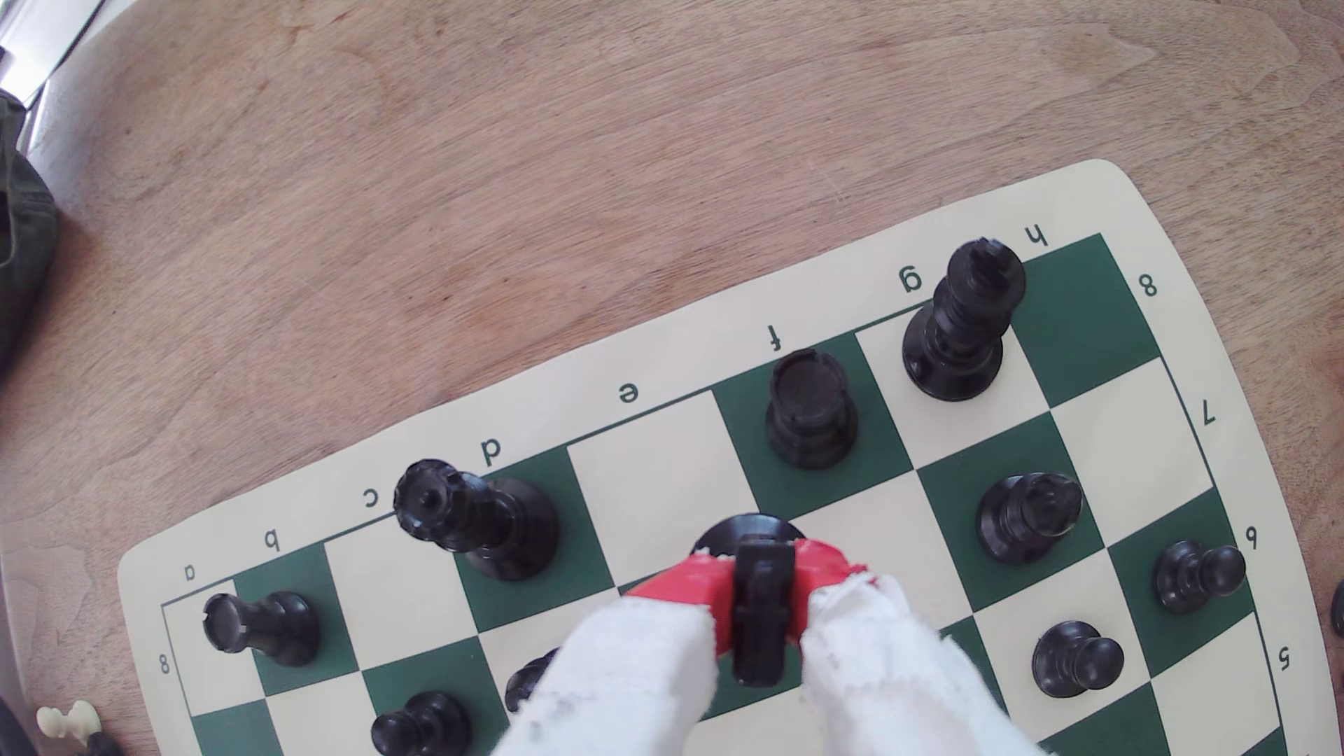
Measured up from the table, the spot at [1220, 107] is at 0.0 in.
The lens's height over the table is 7.9 in.
